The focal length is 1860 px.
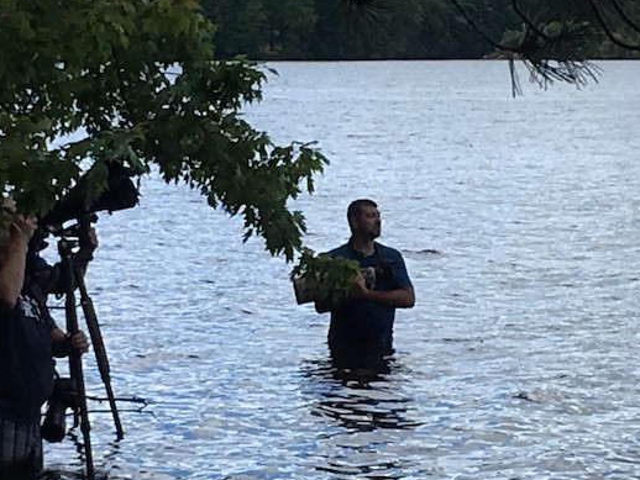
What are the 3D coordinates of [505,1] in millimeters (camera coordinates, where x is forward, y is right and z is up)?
(9885, 988, 1267)

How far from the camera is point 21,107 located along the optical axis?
31.9 ft

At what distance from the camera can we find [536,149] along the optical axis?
2990 inches

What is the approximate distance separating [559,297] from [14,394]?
15.9 metres

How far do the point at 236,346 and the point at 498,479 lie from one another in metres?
8.53

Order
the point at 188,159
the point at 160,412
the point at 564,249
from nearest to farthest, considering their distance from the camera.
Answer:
the point at 188,159 → the point at 160,412 → the point at 564,249

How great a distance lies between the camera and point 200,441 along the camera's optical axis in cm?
1544

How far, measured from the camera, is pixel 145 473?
1391cm

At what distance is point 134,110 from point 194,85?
14.5 inches

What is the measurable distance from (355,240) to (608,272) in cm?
1446

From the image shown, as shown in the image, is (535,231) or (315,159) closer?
(315,159)

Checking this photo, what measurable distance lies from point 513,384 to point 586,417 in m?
2.08

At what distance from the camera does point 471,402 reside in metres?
17.3

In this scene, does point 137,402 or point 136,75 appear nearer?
point 136,75

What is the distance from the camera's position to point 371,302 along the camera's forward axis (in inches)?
694

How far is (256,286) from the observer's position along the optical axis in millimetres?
29080

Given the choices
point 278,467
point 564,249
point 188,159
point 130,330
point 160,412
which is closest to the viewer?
point 188,159

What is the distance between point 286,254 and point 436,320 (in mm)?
13627

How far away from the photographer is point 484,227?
132 ft

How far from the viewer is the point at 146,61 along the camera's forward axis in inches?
390

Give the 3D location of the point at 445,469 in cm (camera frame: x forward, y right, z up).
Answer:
(1406, 95, -175)

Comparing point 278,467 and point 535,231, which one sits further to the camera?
point 535,231

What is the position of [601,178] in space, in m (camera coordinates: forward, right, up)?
(57.88, 8.79, 1.94)
